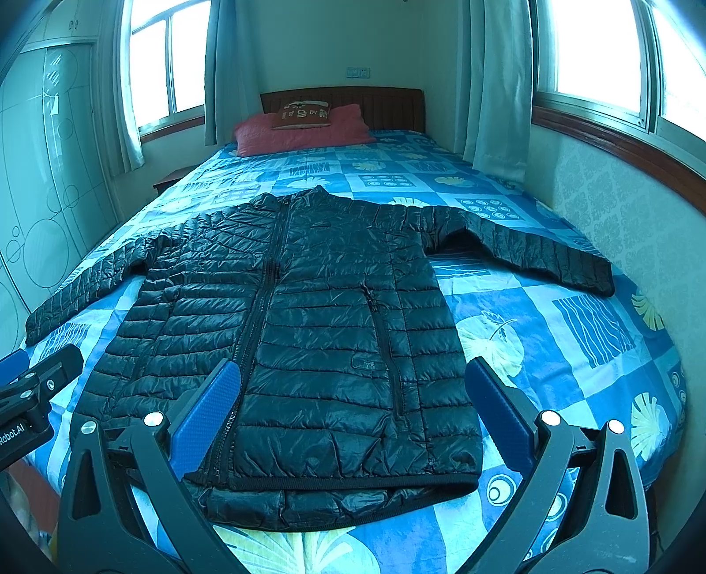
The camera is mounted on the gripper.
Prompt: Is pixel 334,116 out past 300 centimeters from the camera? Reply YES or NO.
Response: NO

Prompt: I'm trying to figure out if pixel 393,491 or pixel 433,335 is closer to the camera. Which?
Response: pixel 393,491

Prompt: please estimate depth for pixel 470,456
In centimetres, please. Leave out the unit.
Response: 19.5

